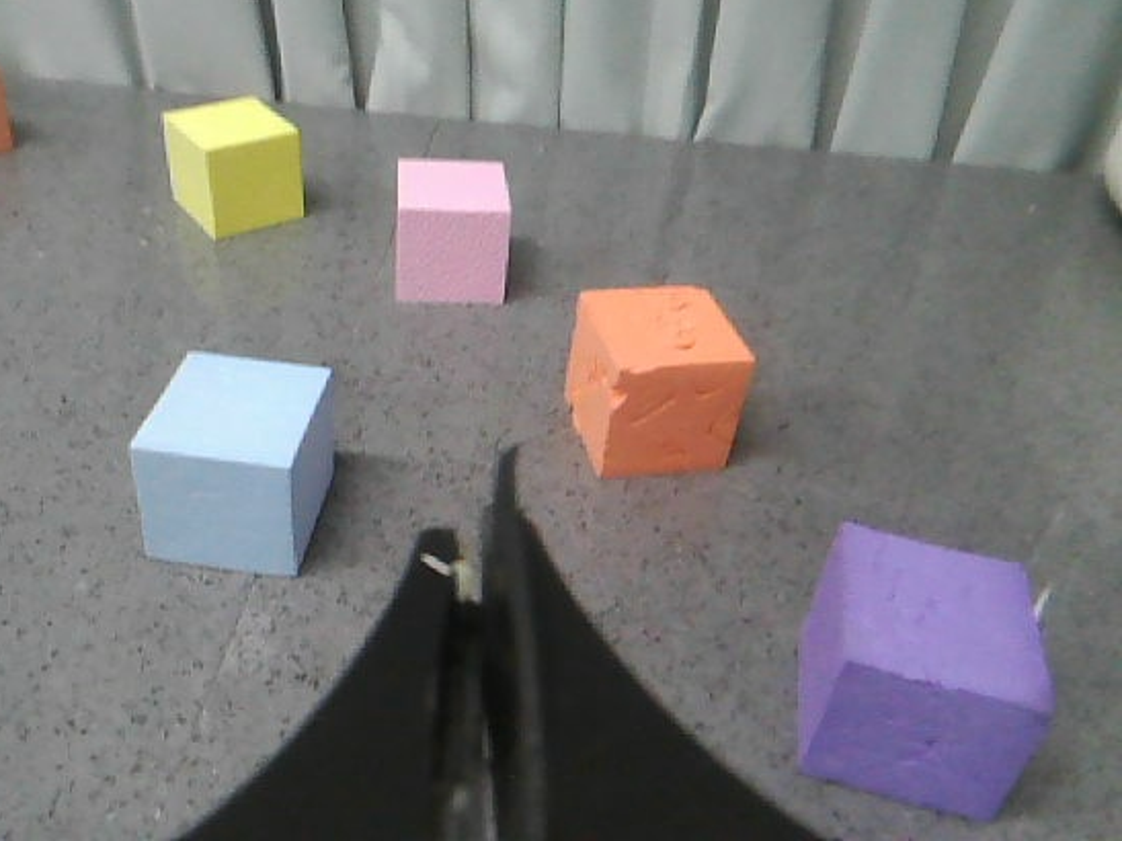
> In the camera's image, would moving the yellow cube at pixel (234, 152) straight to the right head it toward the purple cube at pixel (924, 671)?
yes
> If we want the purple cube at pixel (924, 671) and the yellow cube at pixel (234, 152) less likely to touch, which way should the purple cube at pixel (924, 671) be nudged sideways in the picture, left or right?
right
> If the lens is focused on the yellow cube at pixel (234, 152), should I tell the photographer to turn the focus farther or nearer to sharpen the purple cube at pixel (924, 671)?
nearer
